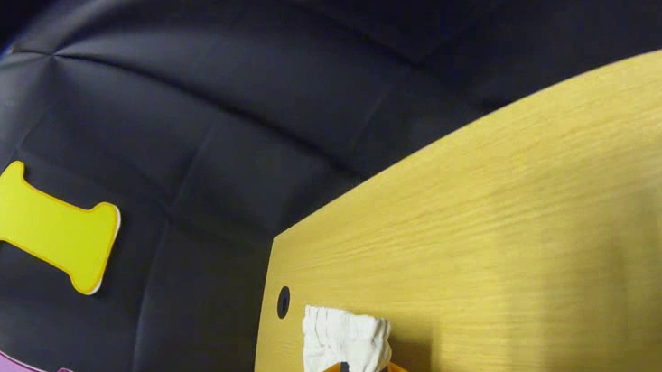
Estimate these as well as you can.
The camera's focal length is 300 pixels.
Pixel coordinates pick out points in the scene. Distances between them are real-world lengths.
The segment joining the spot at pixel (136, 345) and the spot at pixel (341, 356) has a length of 471 millimetres.
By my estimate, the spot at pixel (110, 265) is 384 millimetres from the camera.
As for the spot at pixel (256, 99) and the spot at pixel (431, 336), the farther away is the spot at pixel (256, 99).
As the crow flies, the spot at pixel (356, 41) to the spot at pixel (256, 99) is 257 millimetres.
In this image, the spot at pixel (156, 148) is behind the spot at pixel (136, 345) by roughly 207 millimetres.
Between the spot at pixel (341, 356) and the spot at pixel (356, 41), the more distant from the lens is the spot at pixel (356, 41).
